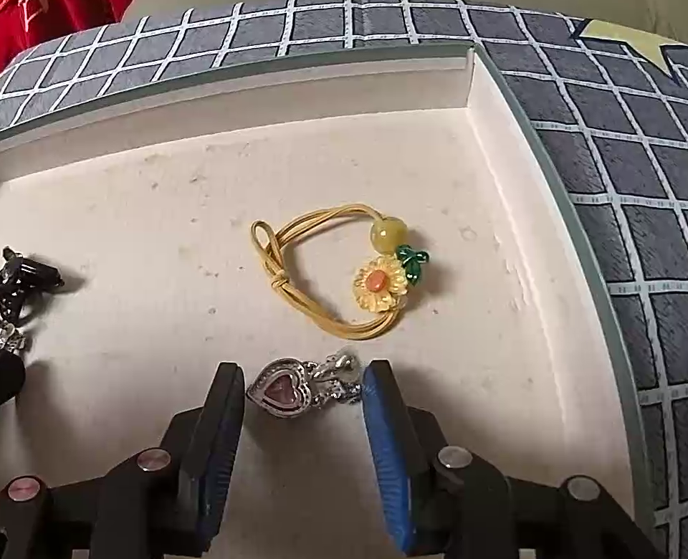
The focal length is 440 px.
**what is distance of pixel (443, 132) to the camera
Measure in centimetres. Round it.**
Estimated at 19 centimetres.

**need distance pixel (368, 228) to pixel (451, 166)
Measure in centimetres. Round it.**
That's roughly 5 centimetres.

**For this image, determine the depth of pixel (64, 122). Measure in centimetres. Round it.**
It's 17 centimetres away.

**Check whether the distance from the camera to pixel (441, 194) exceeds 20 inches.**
no

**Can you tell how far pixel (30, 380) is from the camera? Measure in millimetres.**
It's 135 millimetres away.

